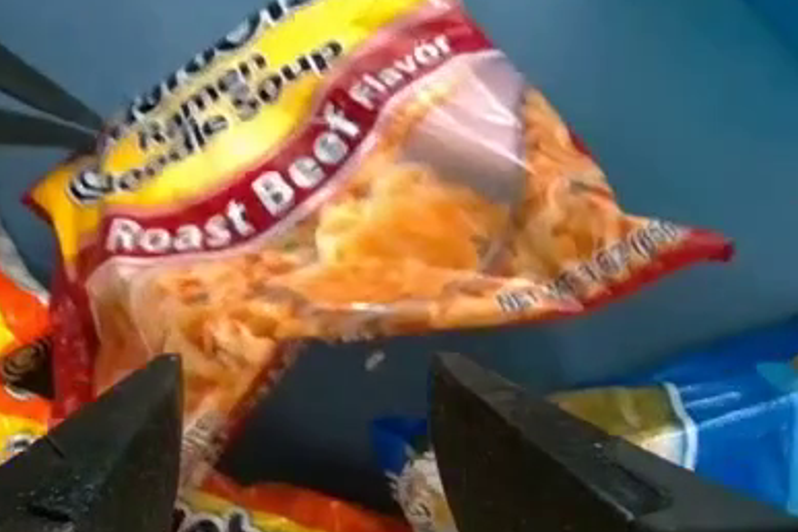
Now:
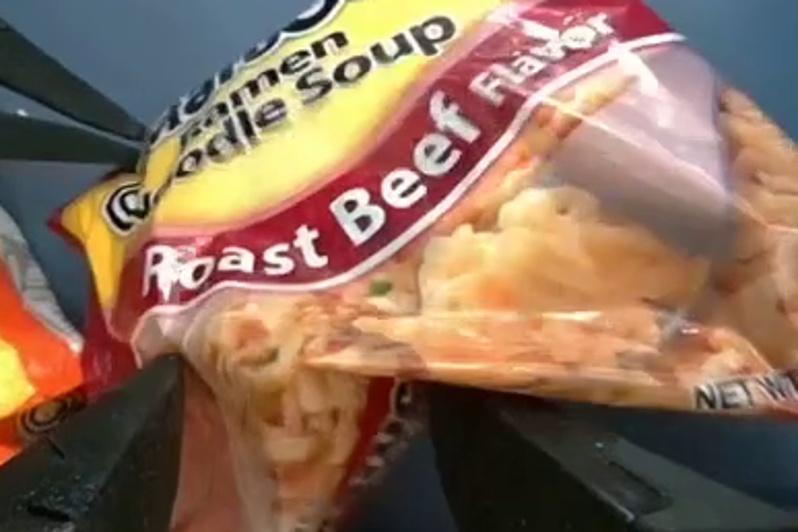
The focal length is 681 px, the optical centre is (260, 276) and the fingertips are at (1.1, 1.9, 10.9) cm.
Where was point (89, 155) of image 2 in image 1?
[54, 141]
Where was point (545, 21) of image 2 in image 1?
[405, 43]
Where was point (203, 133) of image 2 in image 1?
[164, 138]
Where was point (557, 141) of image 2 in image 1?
[410, 131]
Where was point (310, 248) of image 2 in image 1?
[239, 219]
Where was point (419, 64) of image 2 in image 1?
[317, 78]
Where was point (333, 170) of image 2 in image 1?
[256, 160]
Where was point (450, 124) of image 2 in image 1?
[338, 124]
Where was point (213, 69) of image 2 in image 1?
[159, 74]
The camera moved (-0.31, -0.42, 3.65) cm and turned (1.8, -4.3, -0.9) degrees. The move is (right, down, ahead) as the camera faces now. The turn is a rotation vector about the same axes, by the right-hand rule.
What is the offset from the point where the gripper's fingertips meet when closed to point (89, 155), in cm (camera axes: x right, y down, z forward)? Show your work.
Match in image 1: (54, 141)
Lens distortion: small
With the camera's turn undone = (54, 141) rotated by (-1.8, 4.3, 0.9) degrees = (112, 163)
Disparity in x = 112 - 89 = 23 px
Pixels from centre = 112 - 260 = -148 px
Depth = (focal length * move right - pixels from centre * move ahead) / disparity = (681 * (-0.31) - (-148) * 3.65) / 23 = (-211.11 - (-540.2)) / 23 = 329.09 / 23 = 14.3 cm
Right of the camera = (x - centre x) * depth / focal length = (89 - 260) * 14.3 / 681 = -3.6 cm
Down from the camera = (y - centre y) * depth / focal length = (155 - 276) * 14.3 / 681 = -2.5 cm
From the fingertips = (right, down, depth) - fingertips = (-3.6, -2.5, 14.3) - (1.1, 1.9, 10.9) = (-4.7, -4.4, 3.4) cm
Is that point where the fingertips would close? no
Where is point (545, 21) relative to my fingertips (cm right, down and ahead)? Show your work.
Match in image 1: (405, 43)
Lens distortion: small
With the camera's turn undone = (405, 43) rotated by (-1.8, 4.3, 0.9) degrees = (461, 65)
Disparity in x = 461 - 545 = -84 px
Pixels from centre = 461 - 260 = 201 px
Depth = (focal length * move right - pixels from centre * move ahead) / disparity = (681 * (-0.31) - 201 * 3.65) / (-84) = (-211.11 - 733.65) / (-84) = -944.76 / (-84) = 11.2 cm
Right of the camera = (x - centre x) * depth / focal length = (545 - 260) * 11.2 / 681 = 4.7 cm
Down from the camera = (y - centre y) * depth / focal length = (21 - 276) * 11.2 / 681 = -4.2 cm
From the fingertips = (right, down, depth) - fingertips = (4.7, -4.2, 11.2) - (1.1, 1.9, 10.9) = (3.6, -6.1, 0.3) cm
Is that point where the fingertips would close? no
